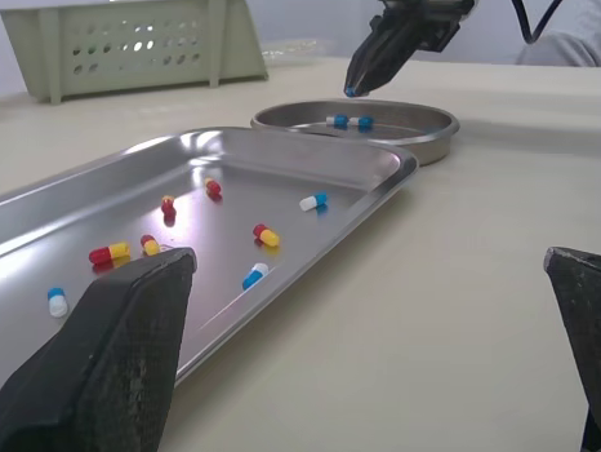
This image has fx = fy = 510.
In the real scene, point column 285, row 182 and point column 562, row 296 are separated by 27.2 cm, point to point.
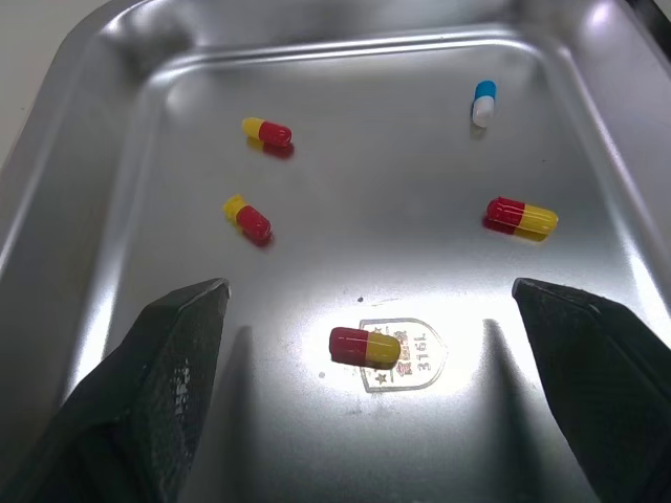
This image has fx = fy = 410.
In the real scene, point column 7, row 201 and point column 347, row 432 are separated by 11.0 cm, point to point.
